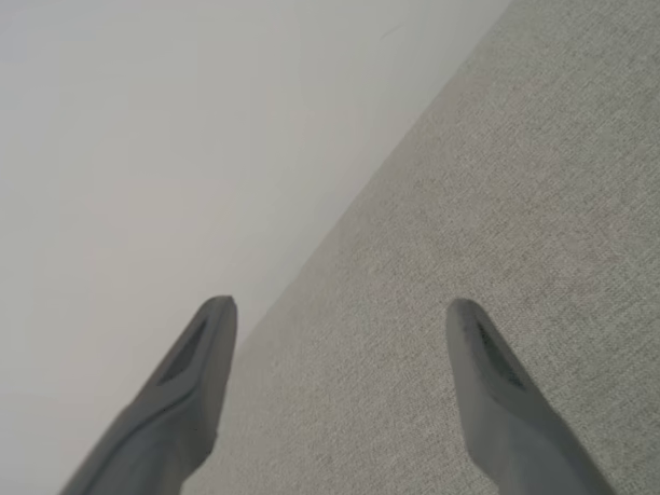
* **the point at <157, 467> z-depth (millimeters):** 77
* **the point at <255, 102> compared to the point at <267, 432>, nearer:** point at <267, 432>
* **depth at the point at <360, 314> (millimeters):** 318
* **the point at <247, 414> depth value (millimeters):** 403
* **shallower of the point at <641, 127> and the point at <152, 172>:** point at <641, 127>
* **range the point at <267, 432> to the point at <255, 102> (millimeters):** 352
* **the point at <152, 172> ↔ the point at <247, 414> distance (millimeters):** 324
